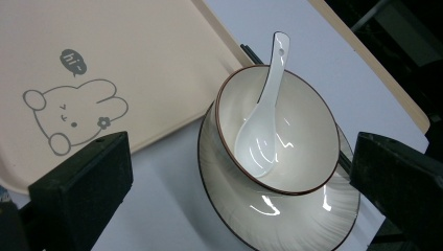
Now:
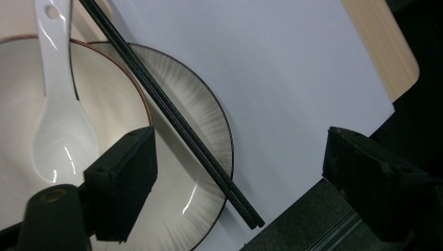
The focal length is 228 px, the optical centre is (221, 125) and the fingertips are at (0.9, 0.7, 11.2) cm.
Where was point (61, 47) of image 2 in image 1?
[279, 73]
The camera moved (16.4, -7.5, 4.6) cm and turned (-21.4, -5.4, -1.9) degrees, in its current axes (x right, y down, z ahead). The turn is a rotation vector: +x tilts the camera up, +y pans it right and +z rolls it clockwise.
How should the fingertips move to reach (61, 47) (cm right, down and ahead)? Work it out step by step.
Same point in image 1: (279, 73)
Lens distortion: small
Corrected for the turn = (279, 73) rotated by (21.4, 5.4, 1.9) degrees = (319, -31)
Shift in x = 319 − 61 = 258 px
Pixels from centre = 319 − 221 = 98 px
Depth = (focal length × move right − pixels from centre × move ahead) / shift = (228 × 16.4 − 98 × 4.6) / 258 = (3739.2 − 450.8) / 258 = 3288.4 / 258 = 12.7 cm
Right of the camera = (x − centre x) × depth / focal length = (61 − 221) × 12.7 / 228 = -8.9 cm
Down from the camera = (y − centre y) × depth / focal length = (47 − 125) × 12.7 / 228 = -4.3 cm
Offset = (right, down, depth) − fingertips = (-8.9, -4.3, 12.7) − (0.9, 0.7, 11.2) = (-9.8, -5.0, 1.5) cm
Between the fingers? no
